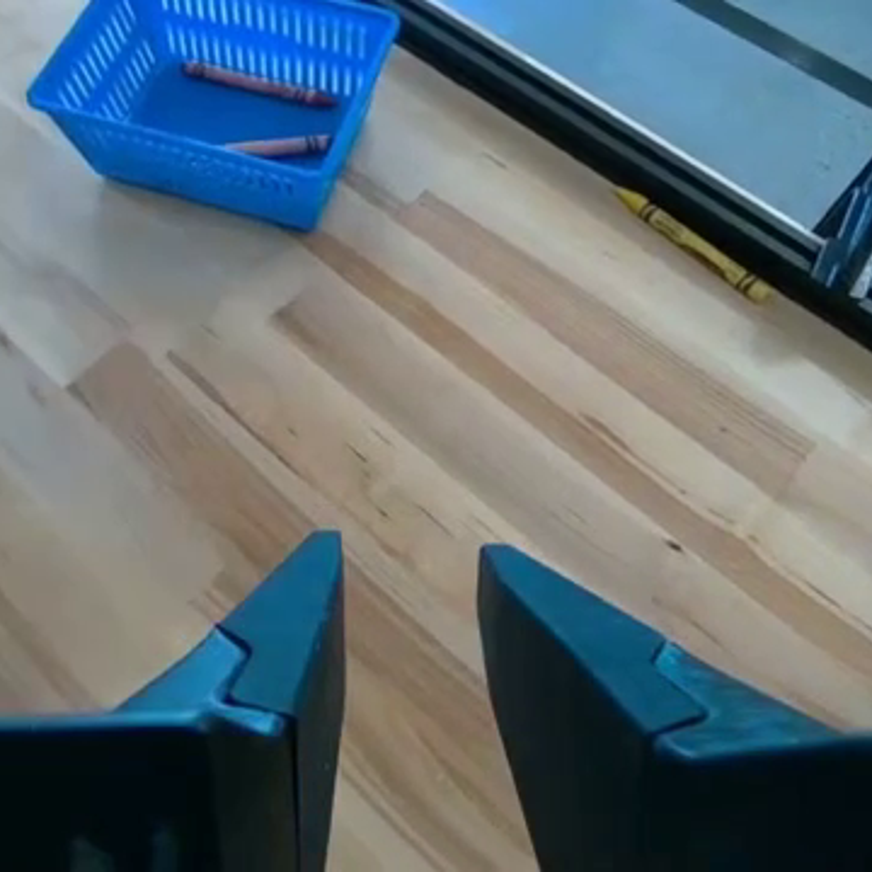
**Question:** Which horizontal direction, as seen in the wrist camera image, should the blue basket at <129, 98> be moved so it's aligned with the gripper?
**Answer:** right

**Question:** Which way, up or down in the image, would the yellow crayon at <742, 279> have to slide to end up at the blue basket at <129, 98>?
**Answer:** up

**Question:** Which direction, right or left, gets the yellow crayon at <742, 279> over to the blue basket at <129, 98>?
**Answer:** left

